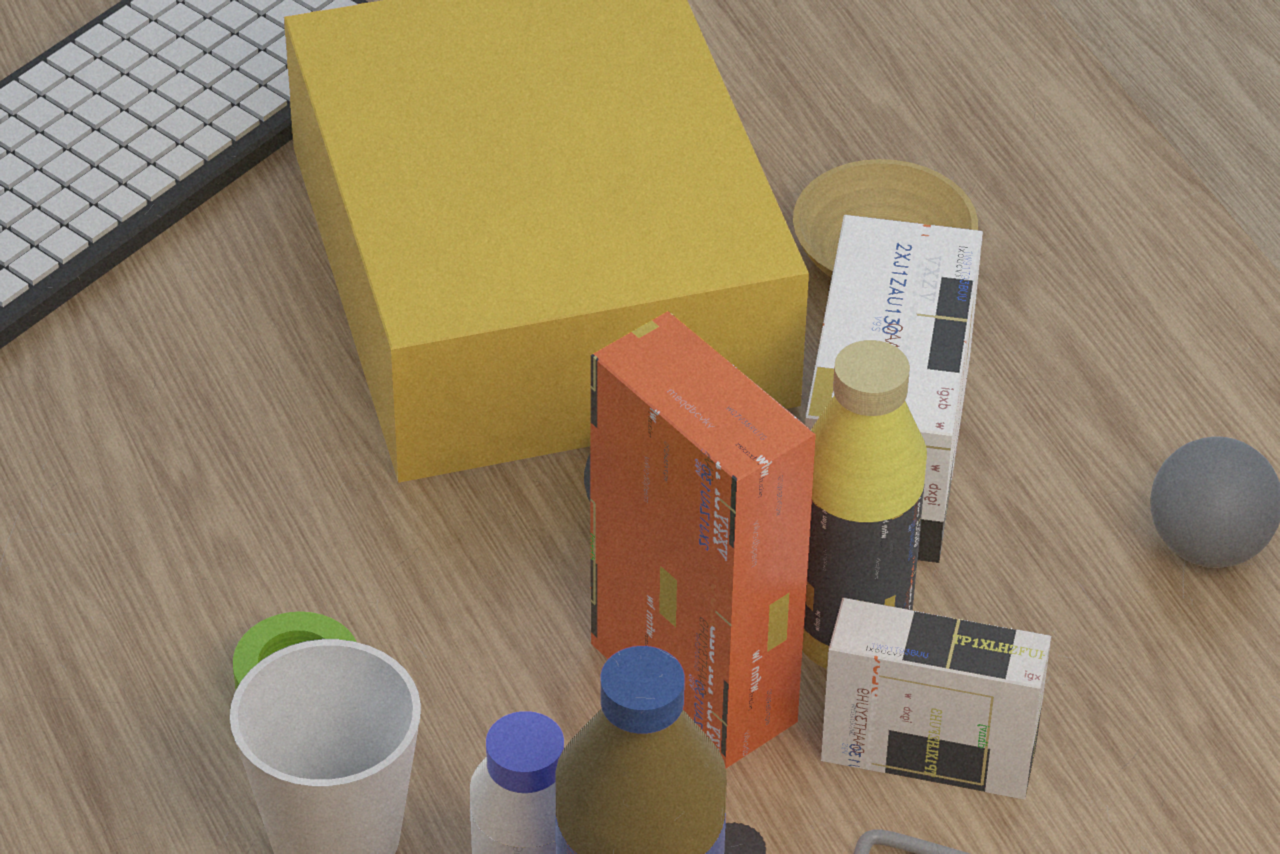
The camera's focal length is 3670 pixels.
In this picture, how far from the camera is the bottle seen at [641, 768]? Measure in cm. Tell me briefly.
132 cm, roughly.

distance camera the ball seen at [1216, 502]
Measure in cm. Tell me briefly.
About 156 cm from the camera.

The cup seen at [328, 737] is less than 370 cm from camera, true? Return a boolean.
True

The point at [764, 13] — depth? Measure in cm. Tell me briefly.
The depth is 186 cm.

